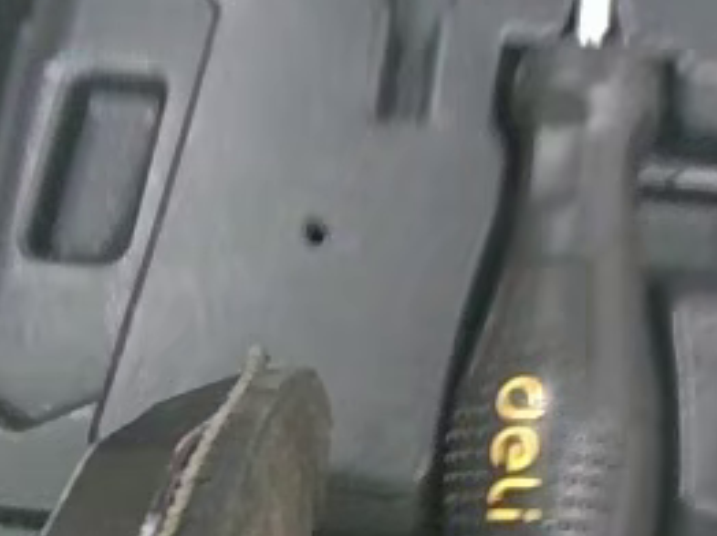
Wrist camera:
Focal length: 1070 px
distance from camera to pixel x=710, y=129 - 14.3 cm
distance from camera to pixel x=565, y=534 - 11.8 cm
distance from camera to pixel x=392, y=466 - 12.9 cm
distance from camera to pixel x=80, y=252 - 15.2 cm
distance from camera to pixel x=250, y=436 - 8.2 cm
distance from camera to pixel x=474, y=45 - 14.8 cm
